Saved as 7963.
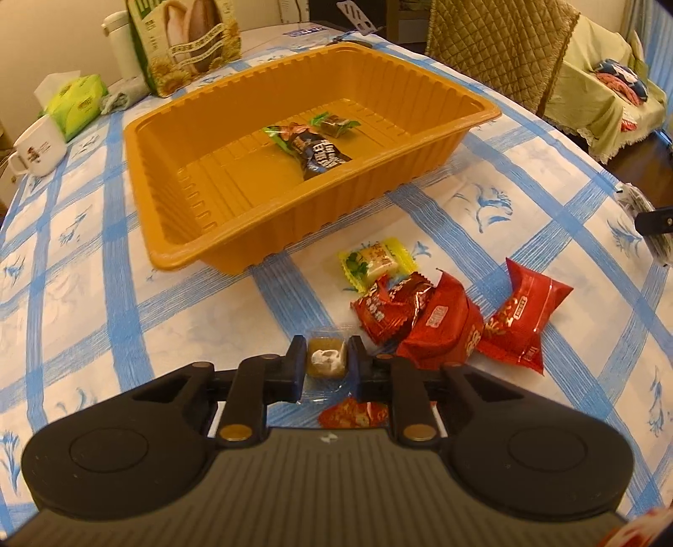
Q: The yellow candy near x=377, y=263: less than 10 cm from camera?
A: no
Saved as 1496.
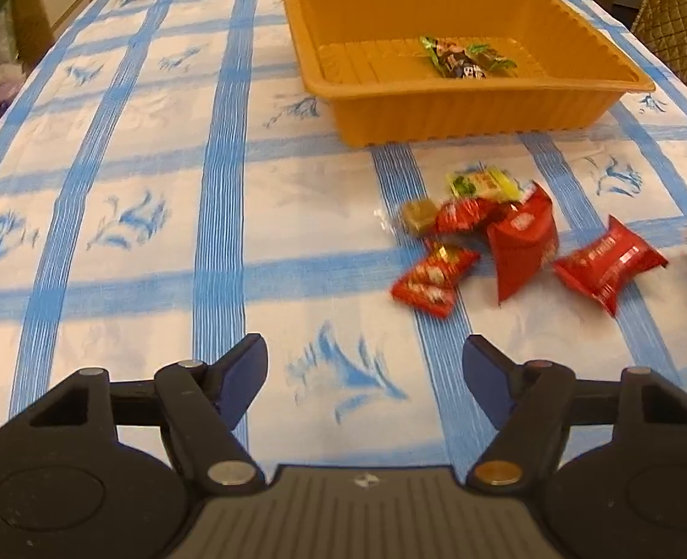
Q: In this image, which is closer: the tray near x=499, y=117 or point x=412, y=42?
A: The tray near x=499, y=117, I think.
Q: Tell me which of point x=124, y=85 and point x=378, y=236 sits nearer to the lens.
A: Should be point x=378, y=236.
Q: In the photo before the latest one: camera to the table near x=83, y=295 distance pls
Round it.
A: Approximately 21 cm.
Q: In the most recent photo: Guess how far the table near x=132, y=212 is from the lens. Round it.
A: Roughly 28 cm.
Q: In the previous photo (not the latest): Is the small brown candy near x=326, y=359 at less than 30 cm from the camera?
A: yes
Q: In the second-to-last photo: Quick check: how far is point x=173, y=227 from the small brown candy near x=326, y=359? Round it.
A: Estimated: 12 cm.
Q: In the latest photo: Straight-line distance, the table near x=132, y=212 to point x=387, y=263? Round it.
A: The distance is about 17 cm.
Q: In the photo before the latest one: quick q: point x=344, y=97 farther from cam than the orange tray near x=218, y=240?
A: yes
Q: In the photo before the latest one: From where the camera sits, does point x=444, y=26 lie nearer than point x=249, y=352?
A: no
